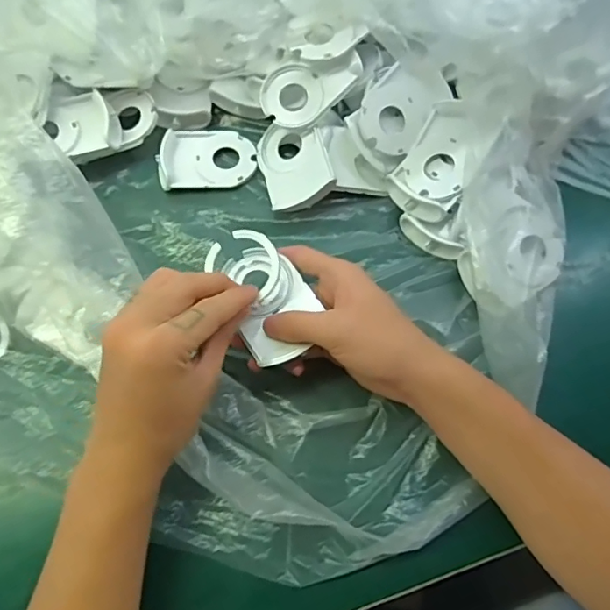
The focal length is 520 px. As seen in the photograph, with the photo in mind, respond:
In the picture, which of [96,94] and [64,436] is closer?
[64,436]

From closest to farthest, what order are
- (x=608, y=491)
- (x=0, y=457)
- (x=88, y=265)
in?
1. (x=608, y=491)
2. (x=0, y=457)
3. (x=88, y=265)

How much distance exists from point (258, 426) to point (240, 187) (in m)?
0.208

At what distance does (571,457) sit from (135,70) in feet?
1.333

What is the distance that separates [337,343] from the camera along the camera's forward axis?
12.45 inches

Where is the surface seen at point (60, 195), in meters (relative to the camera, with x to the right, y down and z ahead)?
(-0.178, -0.080, 0.375)

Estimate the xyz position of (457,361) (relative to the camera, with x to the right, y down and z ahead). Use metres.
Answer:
(0.094, 0.035, 0.319)

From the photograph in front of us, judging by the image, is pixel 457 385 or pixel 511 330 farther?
pixel 511 330

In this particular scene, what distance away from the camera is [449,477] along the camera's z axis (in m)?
0.349

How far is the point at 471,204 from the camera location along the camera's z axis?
1.222 feet

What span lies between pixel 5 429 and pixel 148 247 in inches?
6.65

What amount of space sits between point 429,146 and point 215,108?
19.8cm

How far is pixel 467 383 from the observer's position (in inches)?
12.13

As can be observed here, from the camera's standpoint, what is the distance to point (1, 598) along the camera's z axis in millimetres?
332

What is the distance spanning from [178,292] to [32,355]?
0.161 m

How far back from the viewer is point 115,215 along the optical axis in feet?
1.436

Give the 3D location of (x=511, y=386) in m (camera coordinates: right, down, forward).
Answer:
(0.144, 0.057, 0.359)

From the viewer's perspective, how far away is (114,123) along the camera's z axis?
17.21 inches

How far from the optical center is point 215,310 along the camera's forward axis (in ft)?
0.986

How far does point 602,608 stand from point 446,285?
0.225m

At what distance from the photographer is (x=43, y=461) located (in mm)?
344

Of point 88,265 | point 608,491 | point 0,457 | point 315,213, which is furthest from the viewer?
point 315,213

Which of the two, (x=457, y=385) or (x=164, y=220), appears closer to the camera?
(x=457, y=385)
